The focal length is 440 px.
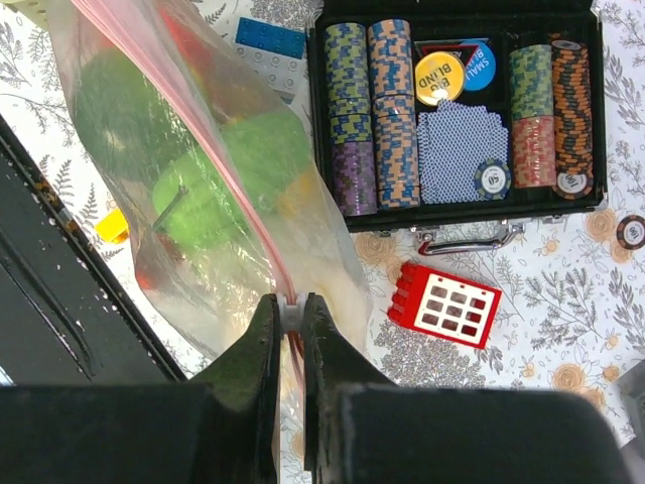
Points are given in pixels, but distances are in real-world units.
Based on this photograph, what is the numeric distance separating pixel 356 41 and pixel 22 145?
322 mm

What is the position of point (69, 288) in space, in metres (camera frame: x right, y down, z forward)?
(-0.243, 0.045, 0.401)

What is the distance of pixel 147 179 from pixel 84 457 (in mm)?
157

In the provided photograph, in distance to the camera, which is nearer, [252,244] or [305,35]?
[252,244]

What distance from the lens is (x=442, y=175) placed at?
0.439 meters

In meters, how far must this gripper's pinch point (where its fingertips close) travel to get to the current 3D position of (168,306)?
0.073

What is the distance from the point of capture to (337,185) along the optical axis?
409mm

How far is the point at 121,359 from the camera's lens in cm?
41.4

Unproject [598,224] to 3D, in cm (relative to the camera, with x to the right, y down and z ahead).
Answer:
(31.0, -2.0, 50.7)

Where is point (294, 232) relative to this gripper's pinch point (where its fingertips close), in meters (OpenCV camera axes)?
(0.000, -0.023, 0.007)

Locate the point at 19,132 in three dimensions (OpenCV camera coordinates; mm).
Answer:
(-281, -102, 386)

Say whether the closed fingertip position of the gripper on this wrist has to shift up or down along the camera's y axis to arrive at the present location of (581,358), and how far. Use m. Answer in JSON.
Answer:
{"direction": "down", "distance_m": 0.114}

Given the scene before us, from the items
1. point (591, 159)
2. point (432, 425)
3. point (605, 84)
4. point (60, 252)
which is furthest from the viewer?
point (605, 84)

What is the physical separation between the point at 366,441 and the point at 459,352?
0.486 meters

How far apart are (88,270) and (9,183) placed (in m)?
0.107

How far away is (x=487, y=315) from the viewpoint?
17.72 inches

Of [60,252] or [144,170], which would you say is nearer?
[144,170]

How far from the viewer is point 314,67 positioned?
0.407 meters

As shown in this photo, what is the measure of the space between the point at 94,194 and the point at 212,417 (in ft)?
1.396

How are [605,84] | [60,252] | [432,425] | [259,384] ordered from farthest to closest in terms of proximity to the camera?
[605,84], [60,252], [259,384], [432,425]

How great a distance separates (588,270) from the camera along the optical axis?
1.668 ft

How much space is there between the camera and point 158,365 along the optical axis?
1.384 ft

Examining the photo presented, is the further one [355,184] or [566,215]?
[566,215]

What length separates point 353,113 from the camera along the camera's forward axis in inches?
15.65

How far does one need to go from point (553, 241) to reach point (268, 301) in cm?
45.8

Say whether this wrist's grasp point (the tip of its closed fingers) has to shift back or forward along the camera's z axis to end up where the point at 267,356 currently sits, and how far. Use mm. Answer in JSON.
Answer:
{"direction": "back", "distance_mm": 59}

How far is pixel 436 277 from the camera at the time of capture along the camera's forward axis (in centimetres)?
43.8
